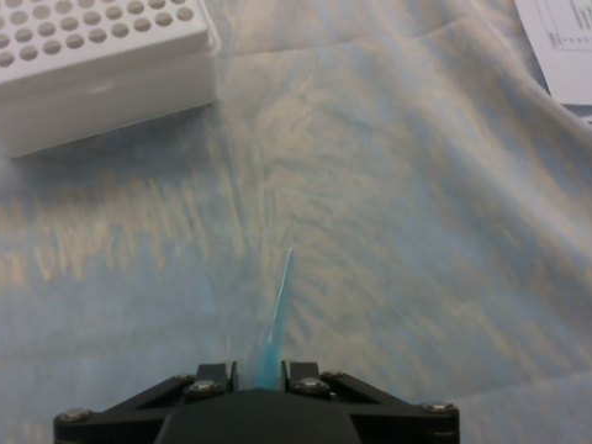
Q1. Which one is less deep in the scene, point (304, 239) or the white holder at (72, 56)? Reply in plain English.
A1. That's the white holder at (72, 56).

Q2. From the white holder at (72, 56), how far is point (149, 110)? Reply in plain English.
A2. approx 5.6 centimeters

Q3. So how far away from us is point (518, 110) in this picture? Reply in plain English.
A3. I'd say 32.8 centimeters.

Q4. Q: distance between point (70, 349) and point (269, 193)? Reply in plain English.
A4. Somewhere around 12.5 centimeters.

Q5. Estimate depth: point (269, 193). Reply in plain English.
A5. Close to 29.8 centimeters.

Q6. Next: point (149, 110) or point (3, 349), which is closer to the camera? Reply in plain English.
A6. Point (3, 349) is nearer the lens.

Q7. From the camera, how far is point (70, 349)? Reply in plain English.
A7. About 25.8 centimeters from the camera.

